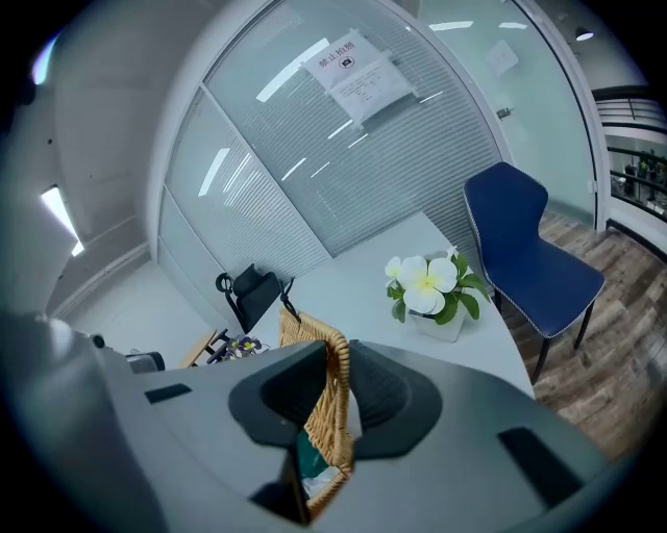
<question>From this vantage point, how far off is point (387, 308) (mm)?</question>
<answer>346mm.</answer>
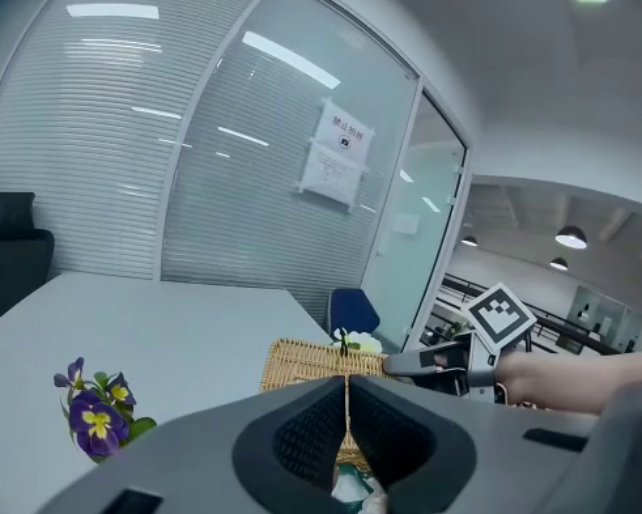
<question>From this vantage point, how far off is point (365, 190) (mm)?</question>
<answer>1109mm.</answer>
